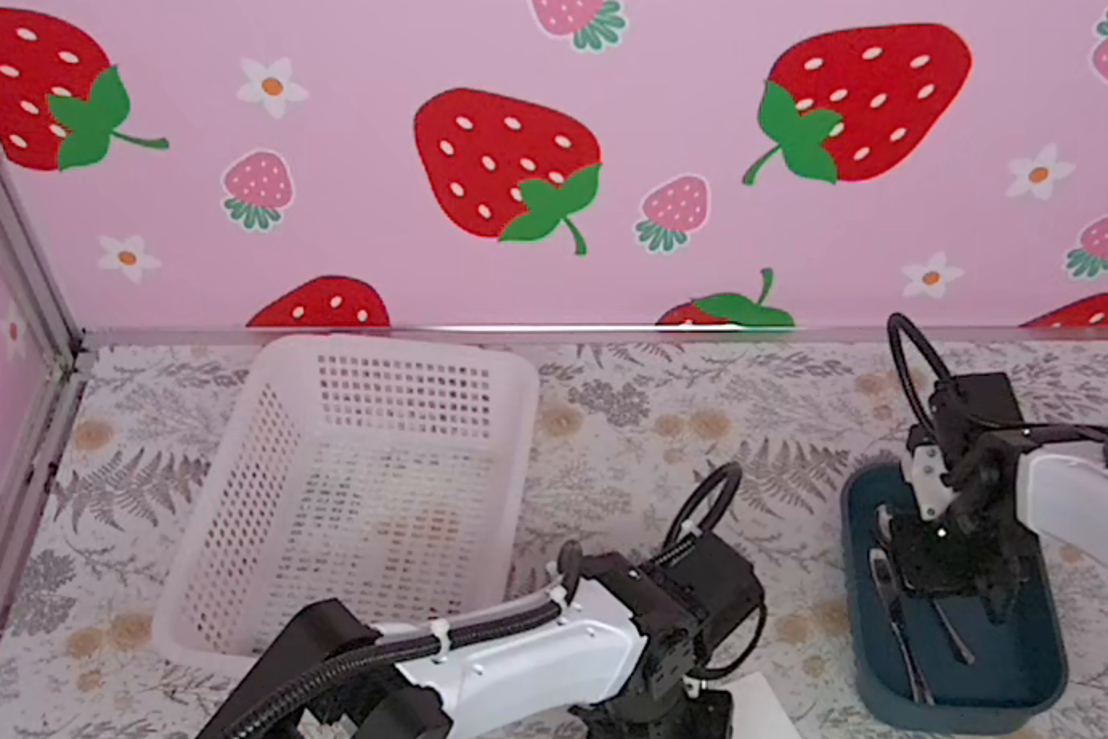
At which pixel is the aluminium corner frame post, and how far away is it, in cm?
(48, 253), 119.4 cm
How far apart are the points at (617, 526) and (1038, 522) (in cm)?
42.5
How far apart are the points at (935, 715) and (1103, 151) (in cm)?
56.8
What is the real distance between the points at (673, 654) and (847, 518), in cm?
37.3
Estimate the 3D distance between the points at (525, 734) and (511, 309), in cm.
49.7
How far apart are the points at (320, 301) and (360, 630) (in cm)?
76.1
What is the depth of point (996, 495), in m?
0.79
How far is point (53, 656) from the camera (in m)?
1.00
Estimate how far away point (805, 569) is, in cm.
106.2
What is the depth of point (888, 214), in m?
1.17
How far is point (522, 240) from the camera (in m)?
1.19
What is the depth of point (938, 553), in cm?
93.5
